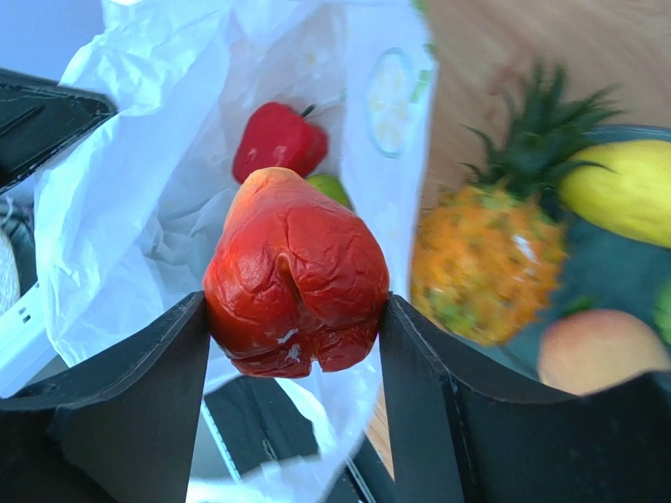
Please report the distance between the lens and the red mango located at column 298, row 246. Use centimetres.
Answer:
11.9 centimetres
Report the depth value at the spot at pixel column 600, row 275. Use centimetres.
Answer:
34.6 centimetres
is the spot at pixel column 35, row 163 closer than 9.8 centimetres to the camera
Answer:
no
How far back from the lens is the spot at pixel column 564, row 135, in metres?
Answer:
0.298 metres
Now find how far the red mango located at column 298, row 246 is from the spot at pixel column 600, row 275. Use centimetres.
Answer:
30.3 centimetres
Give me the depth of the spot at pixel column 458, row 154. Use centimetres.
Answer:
40.2 centimetres
